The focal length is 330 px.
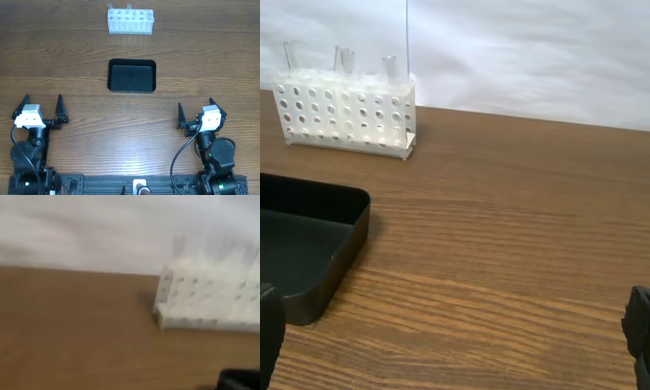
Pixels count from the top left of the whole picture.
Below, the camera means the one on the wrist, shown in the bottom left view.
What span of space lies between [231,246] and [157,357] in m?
0.326

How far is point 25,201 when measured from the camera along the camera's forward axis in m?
0.560

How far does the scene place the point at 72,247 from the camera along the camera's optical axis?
618 millimetres

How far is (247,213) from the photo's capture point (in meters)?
0.658

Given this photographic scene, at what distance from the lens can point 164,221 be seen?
0.631m

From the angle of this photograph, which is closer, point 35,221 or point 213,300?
point 213,300

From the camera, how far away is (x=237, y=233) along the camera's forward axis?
672mm

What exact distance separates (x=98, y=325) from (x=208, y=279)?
162 millimetres

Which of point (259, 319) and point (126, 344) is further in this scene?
point (259, 319)

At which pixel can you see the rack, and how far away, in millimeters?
[225,293], 485 millimeters

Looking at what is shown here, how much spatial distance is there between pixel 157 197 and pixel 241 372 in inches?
13.47

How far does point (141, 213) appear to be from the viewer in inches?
24.19

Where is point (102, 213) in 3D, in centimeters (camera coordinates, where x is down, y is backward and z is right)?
(-14.3, -60.0, -5.0)

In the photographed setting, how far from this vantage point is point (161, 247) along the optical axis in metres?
0.654

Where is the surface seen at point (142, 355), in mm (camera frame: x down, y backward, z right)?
(82, -446, 14)

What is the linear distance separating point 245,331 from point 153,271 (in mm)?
207

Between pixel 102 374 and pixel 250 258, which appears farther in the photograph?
pixel 250 258

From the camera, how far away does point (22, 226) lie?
58.0cm
